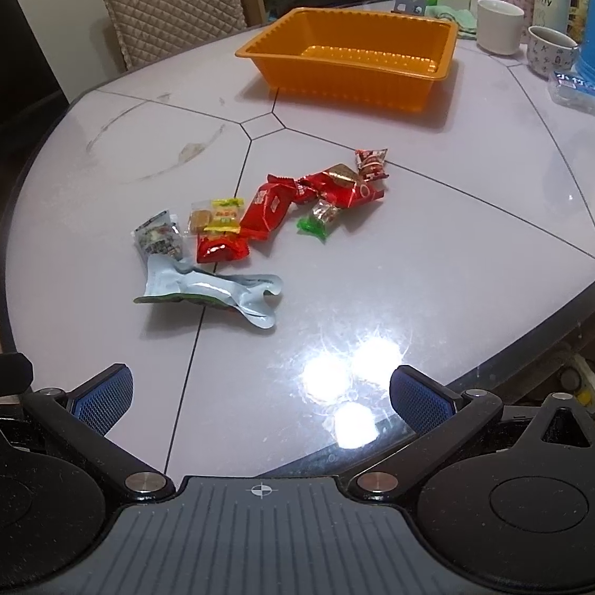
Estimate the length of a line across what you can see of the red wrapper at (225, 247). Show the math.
Actual size ~ 4.6 cm
Opposite edges: (197, 249), (248, 247)
Size in the image = sqrt((248 - 197)**2 + (249 - 247)**2) = 51 px
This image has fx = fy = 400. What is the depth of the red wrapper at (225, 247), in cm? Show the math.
Distance = focal length * actual size / size in the image = 400 * 4.6 / 51 = 36.1 cm
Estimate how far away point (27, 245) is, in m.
0.44
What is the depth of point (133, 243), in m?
0.40
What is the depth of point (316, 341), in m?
0.30
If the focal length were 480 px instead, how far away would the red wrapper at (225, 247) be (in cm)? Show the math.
Distance = focal length * actual size / size in the image = 480 * 4.6 / 51 = 43.3 cm
